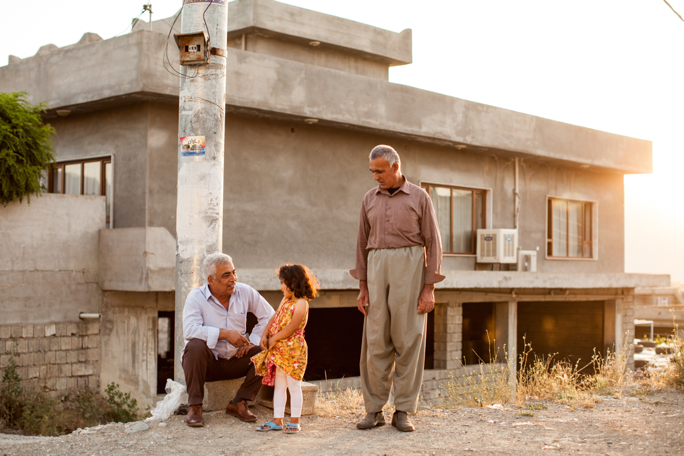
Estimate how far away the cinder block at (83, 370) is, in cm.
975.0
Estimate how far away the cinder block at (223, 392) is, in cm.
544.1
